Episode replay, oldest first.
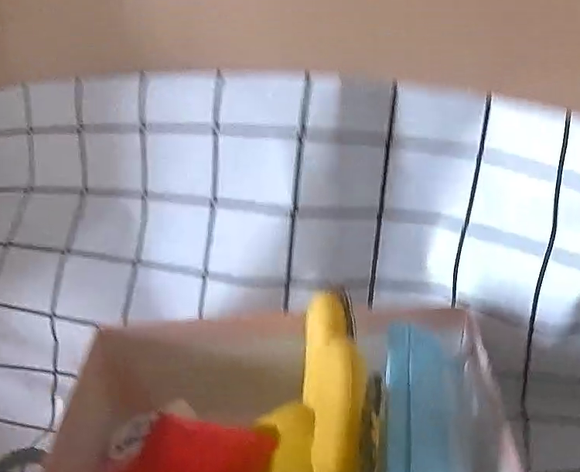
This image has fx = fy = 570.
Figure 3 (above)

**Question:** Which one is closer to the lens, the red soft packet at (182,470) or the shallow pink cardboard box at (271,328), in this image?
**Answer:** the red soft packet

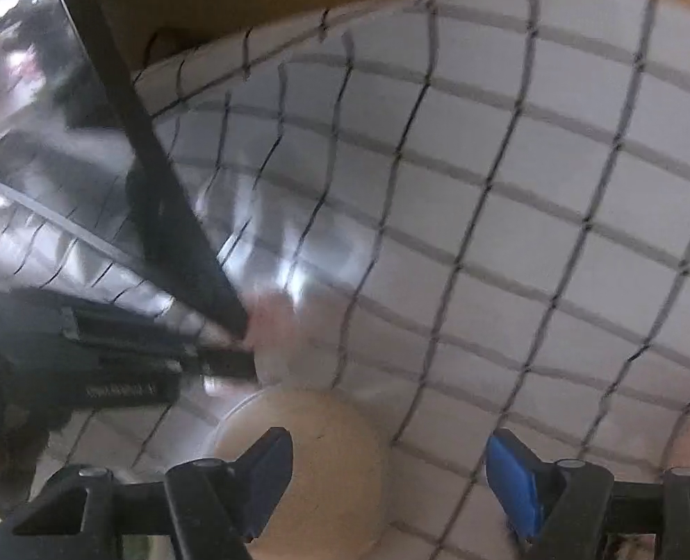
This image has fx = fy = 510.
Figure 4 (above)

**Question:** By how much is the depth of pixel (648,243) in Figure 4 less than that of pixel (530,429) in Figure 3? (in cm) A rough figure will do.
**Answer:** 7 centimetres

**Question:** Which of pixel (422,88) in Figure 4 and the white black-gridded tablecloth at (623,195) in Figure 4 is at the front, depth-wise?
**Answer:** the white black-gridded tablecloth at (623,195) in Figure 4

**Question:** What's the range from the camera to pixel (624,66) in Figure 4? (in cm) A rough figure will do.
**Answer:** approx. 17 centimetres

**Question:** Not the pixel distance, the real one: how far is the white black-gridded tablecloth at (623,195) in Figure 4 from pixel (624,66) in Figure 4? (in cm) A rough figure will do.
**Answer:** approx. 5 centimetres

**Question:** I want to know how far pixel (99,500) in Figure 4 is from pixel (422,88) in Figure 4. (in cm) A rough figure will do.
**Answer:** approx. 20 centimetres

